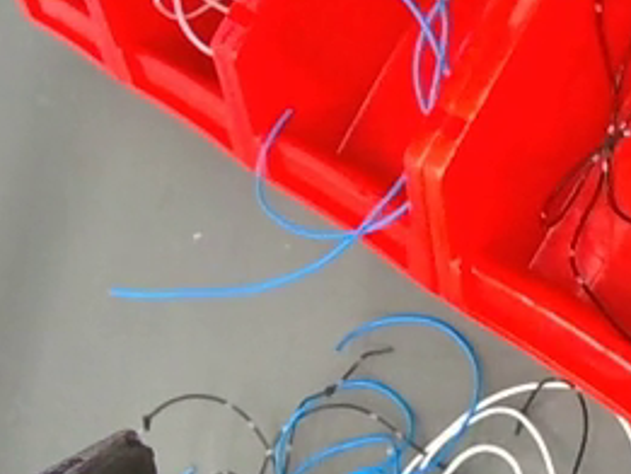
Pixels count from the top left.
Of the pair the spot at (x=49, y=126) and the spot at (x=313, y=141), the one farther out is the spot at (x=49, y=126).
The distance between the lens and the spot at (x=313, y=274) is 45 centimeters.
The spot at (x=313, y=274) and the spot at (x=482, y=66) are 16 centimeters apart.
